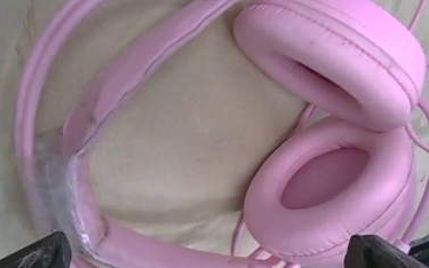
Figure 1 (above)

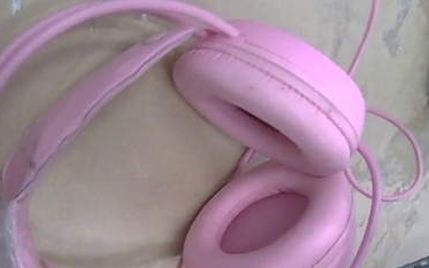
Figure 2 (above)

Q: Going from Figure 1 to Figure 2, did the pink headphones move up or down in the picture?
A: down
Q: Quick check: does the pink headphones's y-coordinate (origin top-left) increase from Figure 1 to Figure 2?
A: yes
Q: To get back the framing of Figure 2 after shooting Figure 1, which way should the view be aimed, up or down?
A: up
